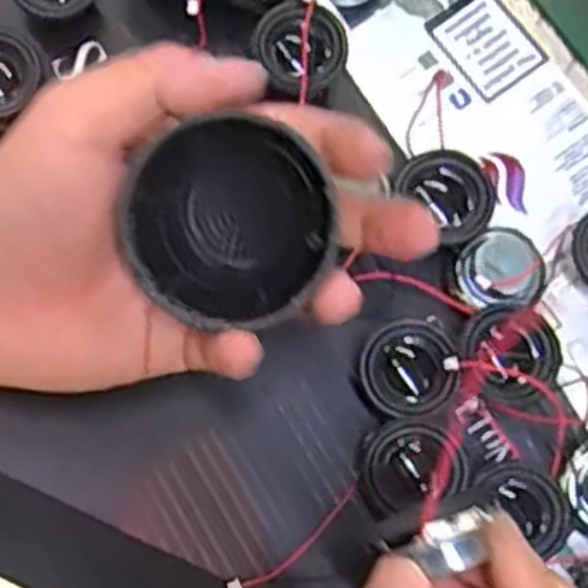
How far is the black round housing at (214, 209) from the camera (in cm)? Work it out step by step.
Opposite edges: (117, 221), (339, 221)
Actual size: about 6.5 cm
Size in pixels = 339 - 117 = 222 px
Focal length: about 950 px
Distance from the camera = focal length * actual size / size in pixels = 950 * 6.5 / 222 = 27.8 cm
